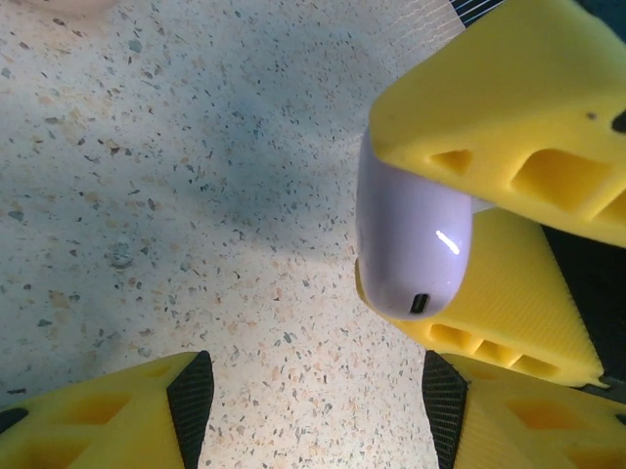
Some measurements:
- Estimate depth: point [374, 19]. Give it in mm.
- 300 mm
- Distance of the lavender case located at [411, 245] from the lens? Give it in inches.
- 2.8 in
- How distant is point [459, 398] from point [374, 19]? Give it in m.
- 0.306 m
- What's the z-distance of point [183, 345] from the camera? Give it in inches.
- 4.6 in
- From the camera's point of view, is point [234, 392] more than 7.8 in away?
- No
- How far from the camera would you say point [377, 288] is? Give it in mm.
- 78 mm
